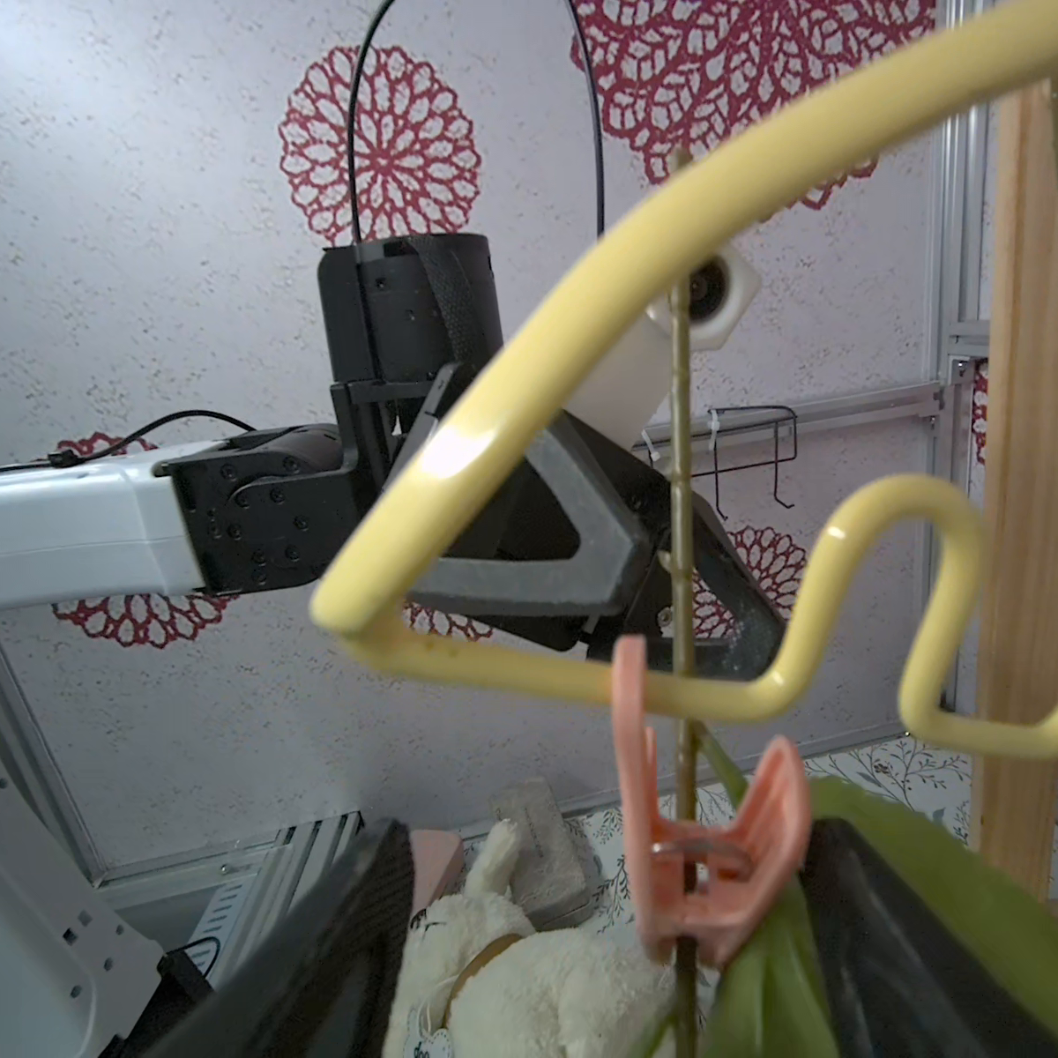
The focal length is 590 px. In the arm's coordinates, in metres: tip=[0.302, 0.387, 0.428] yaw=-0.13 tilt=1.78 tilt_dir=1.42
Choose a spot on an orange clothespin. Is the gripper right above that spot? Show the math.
Orange clothespin: at (752, 853)
Going straight down, the gripper lands at: (615, 883)
Gap right in the image ≈ 0.022 m
Gap up in the image ≈ 0.000 m
Image right, in the arm's axes = (cos(yaw), sin(yaw)) = (cos(-0.13), sin(-0.13)) = (0.992, -0.130)
Image up, in the arm's axes = (-sin(yaw), cos(yaw)) = (0.130, 0.992)
Move = gap right × image right + gap up × image up = 0.022 × (0.992, -0.130) + 0.000 × (0.130, 0.992) = (0.022, -0.003) m
New position = tip + move = (0.302, 0.387) + (0.022, -0.003) = (0.324, 0.384) m
Distance to move = √(0.022² + (-0.003)²) = 0.022 m
Lined up (within 0.02 m)? 0.022 ≥ 0.02, so no
